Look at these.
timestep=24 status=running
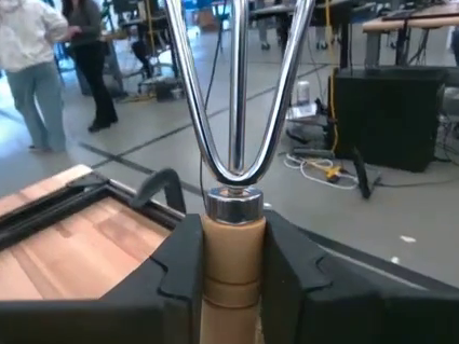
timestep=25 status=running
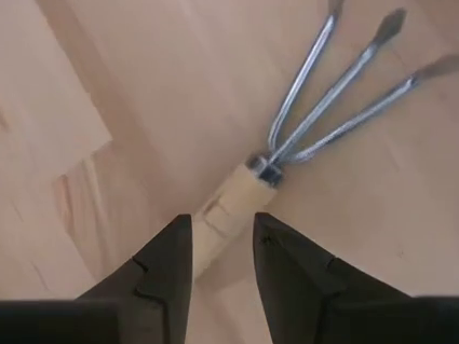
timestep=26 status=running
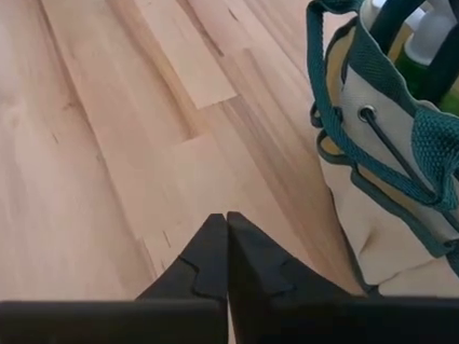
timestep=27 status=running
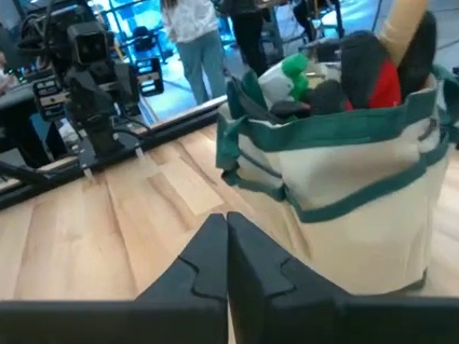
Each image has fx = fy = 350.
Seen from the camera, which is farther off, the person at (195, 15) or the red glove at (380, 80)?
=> The person
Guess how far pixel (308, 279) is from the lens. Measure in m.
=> Approximately 0.07 meters
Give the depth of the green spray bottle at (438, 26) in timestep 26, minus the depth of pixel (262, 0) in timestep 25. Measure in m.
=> 0.05 meters
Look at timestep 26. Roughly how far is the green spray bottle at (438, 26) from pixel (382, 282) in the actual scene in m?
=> Approximately 0.15 meters
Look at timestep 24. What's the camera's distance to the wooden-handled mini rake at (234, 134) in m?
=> Approximately 0.10 meters
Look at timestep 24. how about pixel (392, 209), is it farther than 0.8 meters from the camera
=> Yes
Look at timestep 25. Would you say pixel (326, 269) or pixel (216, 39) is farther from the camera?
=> Pixel (216, 39)
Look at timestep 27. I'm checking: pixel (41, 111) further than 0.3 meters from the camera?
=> Yes
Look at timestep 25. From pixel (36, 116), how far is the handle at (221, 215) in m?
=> Approximately 0.10 meters
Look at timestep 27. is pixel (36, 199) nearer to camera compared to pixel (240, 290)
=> No
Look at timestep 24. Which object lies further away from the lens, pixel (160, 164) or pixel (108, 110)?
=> Pixel (108, 110)
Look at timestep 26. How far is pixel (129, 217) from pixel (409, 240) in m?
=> Approximately 0.18 meters
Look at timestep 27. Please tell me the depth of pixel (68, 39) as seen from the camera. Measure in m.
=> Approximately 0.48 meters
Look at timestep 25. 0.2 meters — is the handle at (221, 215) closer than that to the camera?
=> Yes
